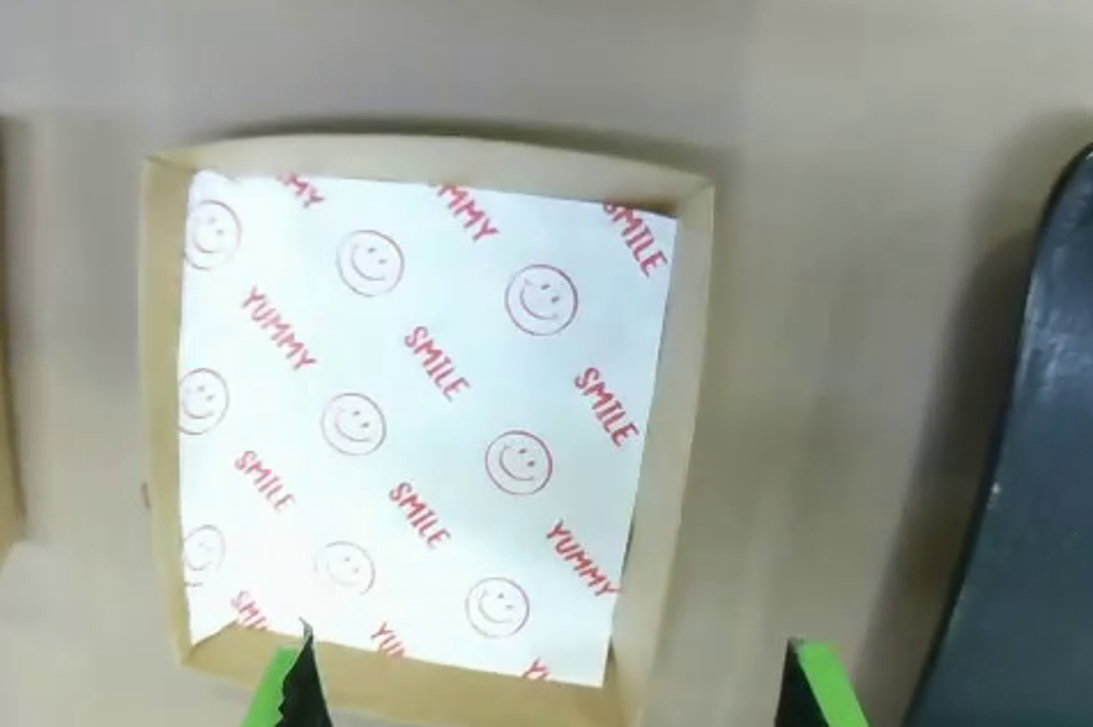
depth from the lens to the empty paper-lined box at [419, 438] 21.6 cm.
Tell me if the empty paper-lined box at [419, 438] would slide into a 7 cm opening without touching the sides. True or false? False.
